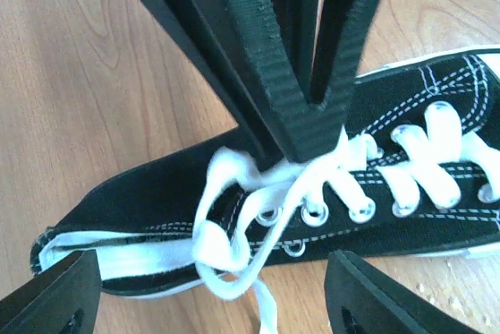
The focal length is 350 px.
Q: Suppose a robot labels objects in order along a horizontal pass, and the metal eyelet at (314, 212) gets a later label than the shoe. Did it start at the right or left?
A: Right.
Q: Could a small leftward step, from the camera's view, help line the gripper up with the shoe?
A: No.
